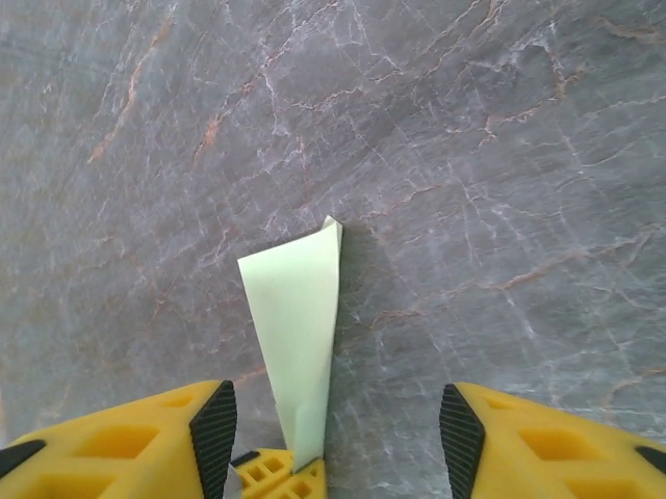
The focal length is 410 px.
front-most of the point at (396, 465), the point at (239, 185): the point at (396, 465)
closest to lens, the point at (269, 293) or the point at (414, 421): the point at (414, 421)
3D distance between the point at (33, 222) and the point at (407, 23): 493 mm
range to the point at (247, 105): 267 mm
